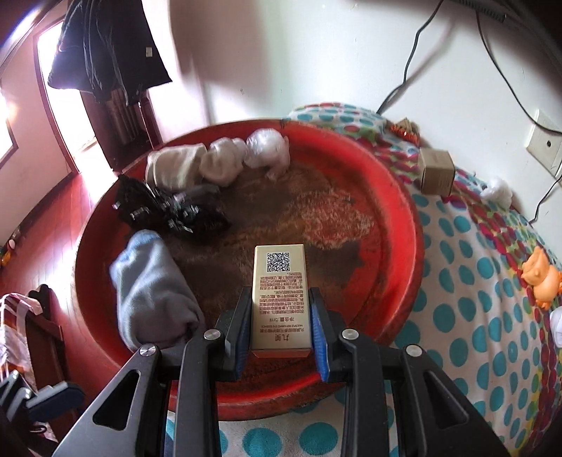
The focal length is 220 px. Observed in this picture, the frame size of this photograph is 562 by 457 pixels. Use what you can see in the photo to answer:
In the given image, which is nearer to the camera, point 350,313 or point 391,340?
point 391,340

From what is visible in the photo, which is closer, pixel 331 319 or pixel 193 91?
pixel 331 319

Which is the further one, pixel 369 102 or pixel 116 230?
pixel 369 102

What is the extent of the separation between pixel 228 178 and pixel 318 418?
225mm

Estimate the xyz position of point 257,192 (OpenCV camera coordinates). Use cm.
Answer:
(-2.5, -4.9, 22.8)

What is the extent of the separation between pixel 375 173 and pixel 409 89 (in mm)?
256

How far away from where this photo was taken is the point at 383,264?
16.8 cm

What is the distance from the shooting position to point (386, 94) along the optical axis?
315mm

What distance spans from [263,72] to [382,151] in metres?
0.432

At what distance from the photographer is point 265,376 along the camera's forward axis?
118 mm

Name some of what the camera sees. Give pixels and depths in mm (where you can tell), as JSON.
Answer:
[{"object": "brown box", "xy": [437, 172], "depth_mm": 197}, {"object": "dotted worktop cover", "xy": [474, 316]}, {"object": "red basin", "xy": [400, 218], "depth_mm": 167}]

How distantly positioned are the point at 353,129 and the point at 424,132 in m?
0.160

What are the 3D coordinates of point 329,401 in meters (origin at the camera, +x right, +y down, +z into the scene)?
(0.032, 0.104, 0.107)

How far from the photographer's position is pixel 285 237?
190mm

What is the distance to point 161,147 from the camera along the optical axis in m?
0.245

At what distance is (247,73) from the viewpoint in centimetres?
51.3

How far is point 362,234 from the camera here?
7.47 inches

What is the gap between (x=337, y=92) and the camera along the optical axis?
0.388 metres
